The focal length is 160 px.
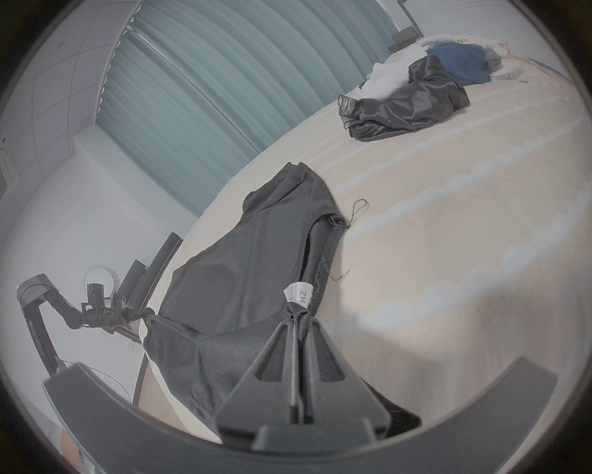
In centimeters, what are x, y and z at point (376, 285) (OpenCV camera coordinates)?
(5.5, 3.2, 9.8)

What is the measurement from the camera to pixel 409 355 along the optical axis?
6.0 cm

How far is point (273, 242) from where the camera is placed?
199mm

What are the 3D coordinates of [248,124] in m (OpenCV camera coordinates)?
(-0.441, -1.062, 1.290)

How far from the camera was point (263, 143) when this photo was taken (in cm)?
142.8

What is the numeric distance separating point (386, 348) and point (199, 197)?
248.3cm

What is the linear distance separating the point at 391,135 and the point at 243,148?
5.390ft

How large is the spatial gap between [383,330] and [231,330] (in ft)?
0.485

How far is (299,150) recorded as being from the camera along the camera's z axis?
44.8 cm

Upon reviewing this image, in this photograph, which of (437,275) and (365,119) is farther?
(365,119)

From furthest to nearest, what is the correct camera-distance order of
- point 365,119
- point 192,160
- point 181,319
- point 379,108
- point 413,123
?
point 192,160
point 181,319
point 365,119
point 379,108
point 413,123

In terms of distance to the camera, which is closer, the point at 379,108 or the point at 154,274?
the point at 379,108

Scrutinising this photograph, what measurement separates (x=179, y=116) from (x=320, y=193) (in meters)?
2.012

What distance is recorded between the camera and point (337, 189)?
19.4 cm

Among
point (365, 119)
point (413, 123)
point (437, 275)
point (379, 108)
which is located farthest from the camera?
point (365, 119)

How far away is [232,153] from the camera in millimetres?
1522

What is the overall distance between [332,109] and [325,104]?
687mm

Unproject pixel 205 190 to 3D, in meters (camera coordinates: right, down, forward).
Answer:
(-1.199, -0.623, 1.919)

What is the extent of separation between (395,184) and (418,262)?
0.283 feet

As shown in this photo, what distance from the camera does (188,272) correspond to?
1.243ft

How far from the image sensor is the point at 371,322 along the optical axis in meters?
0.085

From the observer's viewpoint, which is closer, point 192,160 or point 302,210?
point 302,210

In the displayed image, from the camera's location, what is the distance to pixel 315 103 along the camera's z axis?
110.0cm
